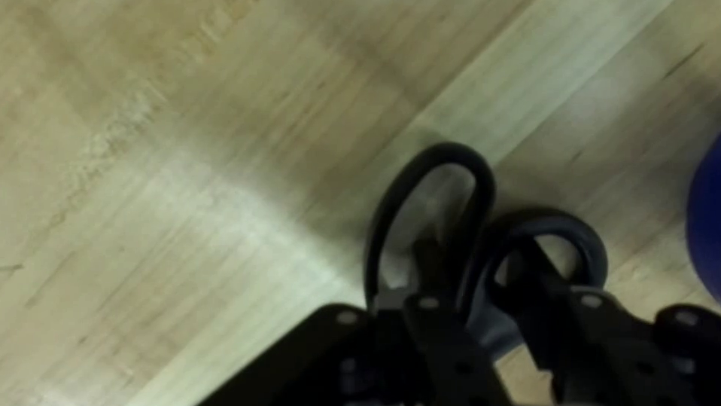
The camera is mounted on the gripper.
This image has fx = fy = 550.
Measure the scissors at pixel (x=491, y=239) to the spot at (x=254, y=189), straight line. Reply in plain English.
From the scissors at pixel (x=491, y=239) to the spot at (x=254, y=189) it is 7.2 cm.
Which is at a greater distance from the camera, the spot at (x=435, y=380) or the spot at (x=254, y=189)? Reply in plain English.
Between the spot at (x=435, y=380) and the spot at (x=254, y=189), the greater distance from the camera belongs to the spot at (x=254, y=189).
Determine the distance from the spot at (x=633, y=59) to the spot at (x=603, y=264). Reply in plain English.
The distance from the spot at (x=633, y=59) to the spot at (x=603, y=264) is 6.0 cm.
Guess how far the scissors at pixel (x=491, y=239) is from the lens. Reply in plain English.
The range from the camera to the scissors at pixel (x=491, y=239) is 16.3 cm.
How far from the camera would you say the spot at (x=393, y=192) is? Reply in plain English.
From where the picture was taken, the spot at (x=393, y=192) is about 16.3 cm away.
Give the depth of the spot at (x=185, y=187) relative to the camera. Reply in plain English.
Along the camera's viewing axis, the spot at (x=185, y=187) is 16.7 cm out.
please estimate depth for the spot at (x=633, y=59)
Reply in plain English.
The camera is separated from the spot at (x=633, y=59) by 15.2 cm.
